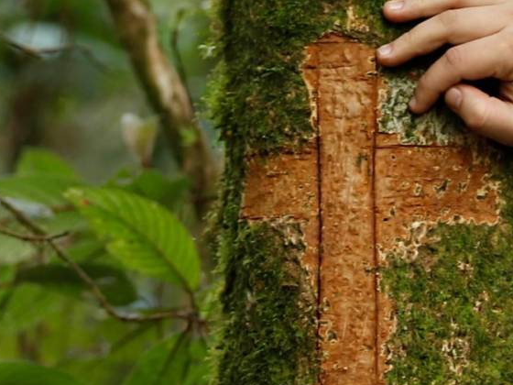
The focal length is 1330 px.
Question: Quick one: depth of the green leaf at (x=140, y=234)? Measure in cm. Answer in JSON.
Answer: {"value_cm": 114}

Question: More than 90 cm between the camera and point (x=149, y=221)? Answer in JSON.
Answer: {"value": true}

Question: If I'm looking through this camera, how far away is point (x=334, y=30)? Measure in cm. Answer in JSON.
Answer: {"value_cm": 84}

Question: how far is point (x=434, y=201) from point (x=149, y=221) in real life
Measure in cm. Answer in JSON.
Answer: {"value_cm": 37}

Question: what's the real distance the green leaf at (x=140, y=234) to point (x=255, y=24)
Measure in cm. Answer in JSON.
Answer: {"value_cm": 32}

Question: How far from the camera would you say point (x=434, y=201) is? Measure in cm. Answer in JSON.
Answer: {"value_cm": 84}

Question: How far is point (x=255, y=24) from where the picture was taken? Measure in cm. Answer in JSON.
Answer: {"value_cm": 87}

